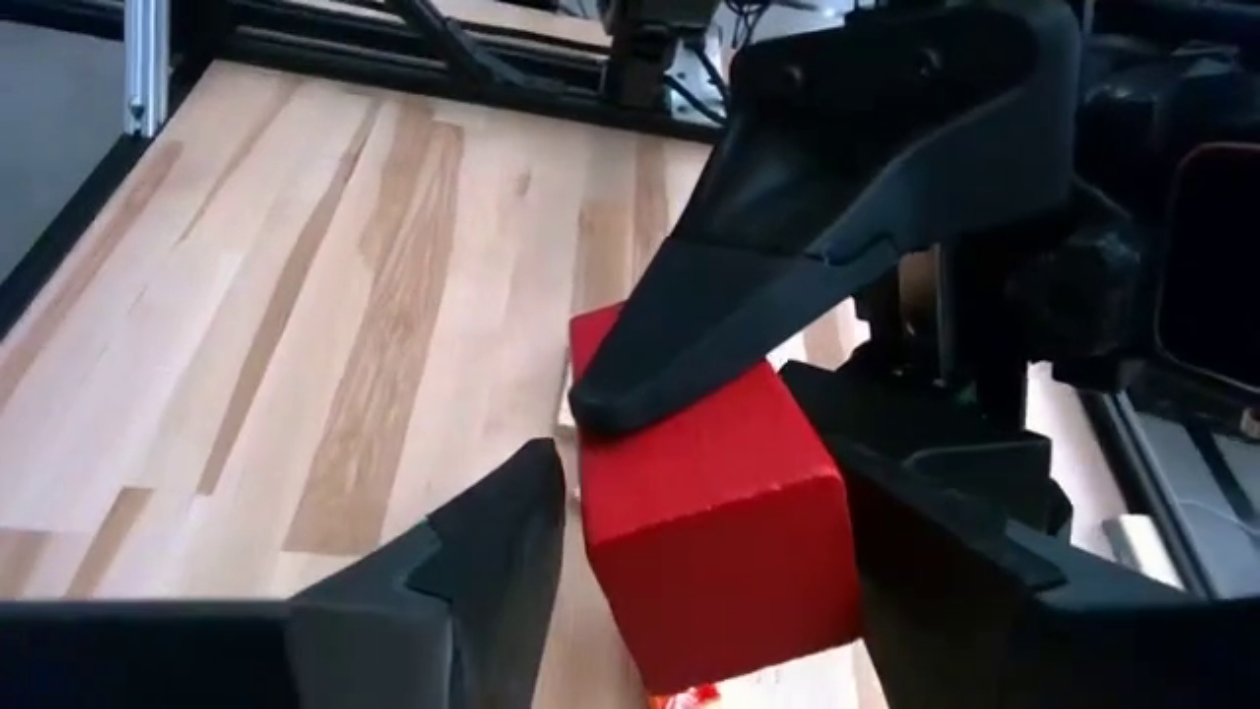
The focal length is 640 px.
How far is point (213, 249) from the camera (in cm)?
42.7
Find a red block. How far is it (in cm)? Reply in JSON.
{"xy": [715, 509], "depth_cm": 7.4}
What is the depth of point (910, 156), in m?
0.095
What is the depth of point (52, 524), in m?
0.316
